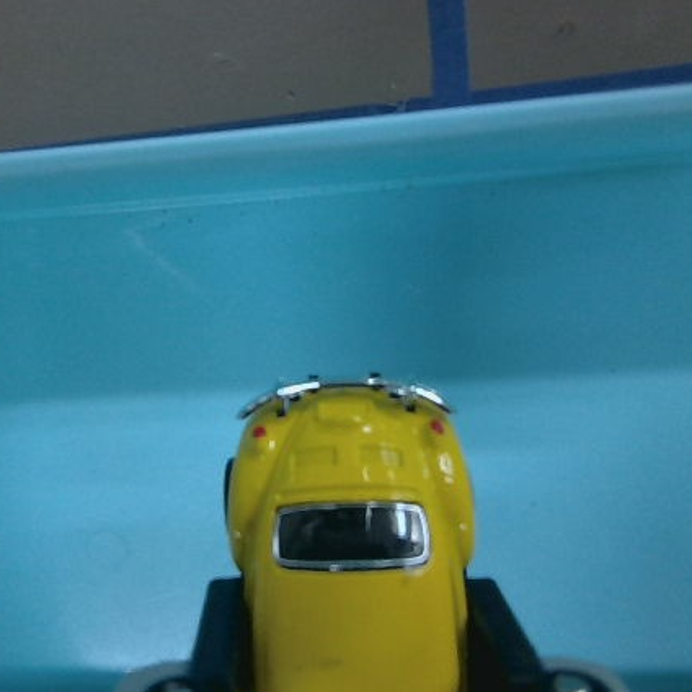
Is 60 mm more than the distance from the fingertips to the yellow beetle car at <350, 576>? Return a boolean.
true

